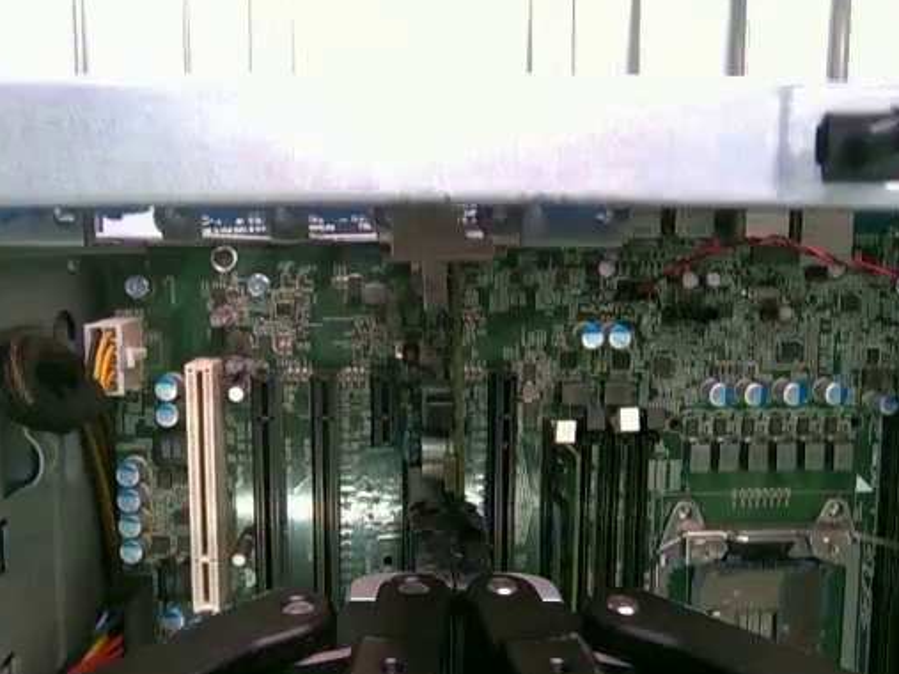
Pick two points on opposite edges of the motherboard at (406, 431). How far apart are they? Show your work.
Real span ~ 27.3 cm
Endpoints: (117, 425), (881, 441)
Apparent span = sqrt((881 - 117)**2 + (441 - 425)**2) = 764 px
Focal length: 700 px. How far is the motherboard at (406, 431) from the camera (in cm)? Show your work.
Distance = focal length * real span / apparent span = 700 * 27.3 / 764 = 25.0 cm
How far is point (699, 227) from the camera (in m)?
0.23
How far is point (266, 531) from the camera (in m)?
0.25
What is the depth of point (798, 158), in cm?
9.2
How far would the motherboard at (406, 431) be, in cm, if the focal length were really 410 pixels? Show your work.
Distance = focal length * real span / apparent span = 410 * 27.3 / 764 = 14.7 cm
